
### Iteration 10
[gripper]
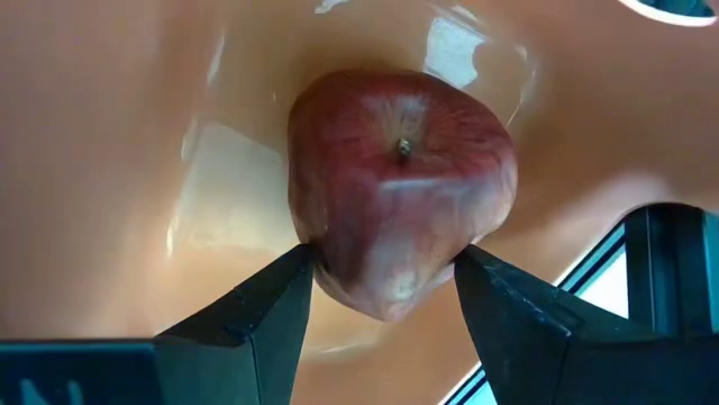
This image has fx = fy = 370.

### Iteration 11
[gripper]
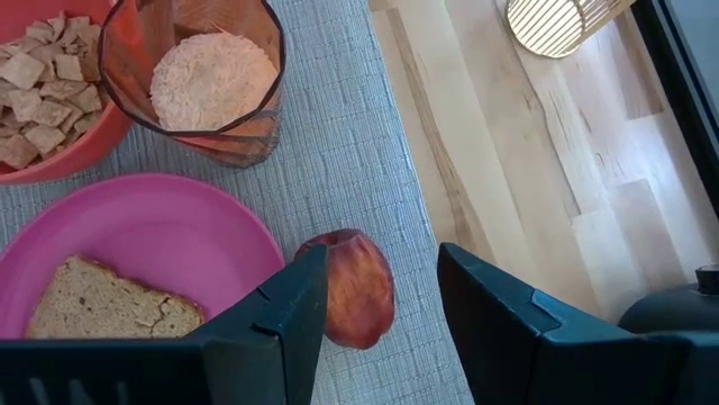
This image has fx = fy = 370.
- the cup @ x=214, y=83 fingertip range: 6.6 inches
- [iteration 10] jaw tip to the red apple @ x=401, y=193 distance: 1.2 inches
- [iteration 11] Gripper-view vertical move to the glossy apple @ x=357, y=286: down
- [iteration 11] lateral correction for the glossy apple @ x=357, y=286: left
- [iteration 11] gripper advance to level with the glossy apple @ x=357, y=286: 4.0 inches
